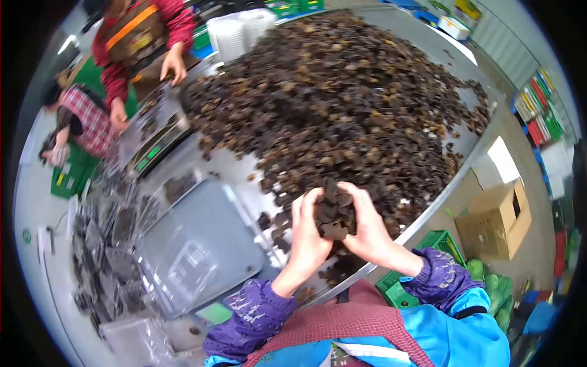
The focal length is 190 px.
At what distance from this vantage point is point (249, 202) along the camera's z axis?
51.2cm

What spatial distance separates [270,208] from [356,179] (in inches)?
9.16

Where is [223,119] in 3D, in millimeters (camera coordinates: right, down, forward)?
(-245, -219, 553)

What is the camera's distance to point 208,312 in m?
0.356

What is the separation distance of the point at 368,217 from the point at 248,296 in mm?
220

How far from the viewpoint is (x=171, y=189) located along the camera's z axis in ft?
1.655

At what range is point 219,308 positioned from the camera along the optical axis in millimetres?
359

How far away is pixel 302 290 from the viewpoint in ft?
1.429

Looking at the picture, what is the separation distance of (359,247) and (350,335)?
0.446 ft

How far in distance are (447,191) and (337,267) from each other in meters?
0.395

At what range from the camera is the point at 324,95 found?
45.9 centimetres

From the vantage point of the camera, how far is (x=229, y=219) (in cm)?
40.1

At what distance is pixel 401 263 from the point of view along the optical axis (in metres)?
0.247

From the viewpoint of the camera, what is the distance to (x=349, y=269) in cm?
44.1

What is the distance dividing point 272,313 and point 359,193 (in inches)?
8.70

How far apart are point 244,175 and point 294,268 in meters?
0.355

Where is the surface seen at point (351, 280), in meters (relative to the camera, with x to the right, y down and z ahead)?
(0.127, 0.228, 0.410)

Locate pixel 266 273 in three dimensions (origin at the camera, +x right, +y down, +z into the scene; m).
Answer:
(-0.071, 0.188, 0.378)
